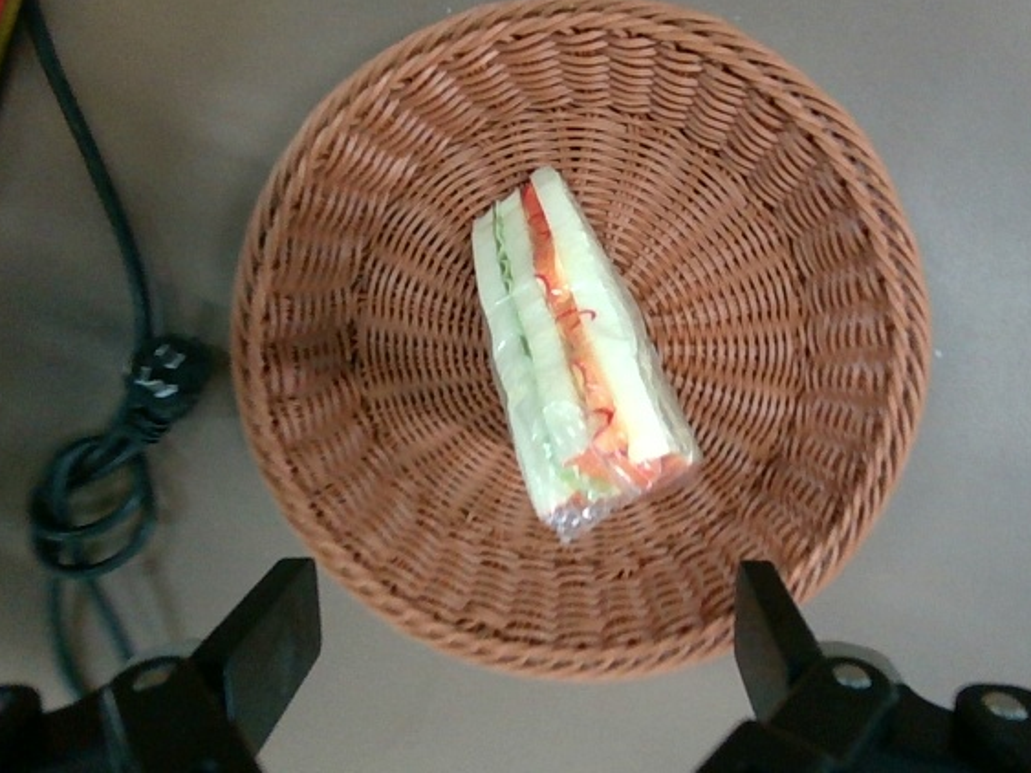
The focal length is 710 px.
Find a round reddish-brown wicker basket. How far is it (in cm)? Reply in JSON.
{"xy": [740, 204], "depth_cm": 32.4}
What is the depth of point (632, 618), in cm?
32.8
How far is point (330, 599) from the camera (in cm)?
38.0
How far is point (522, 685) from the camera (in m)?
0.38
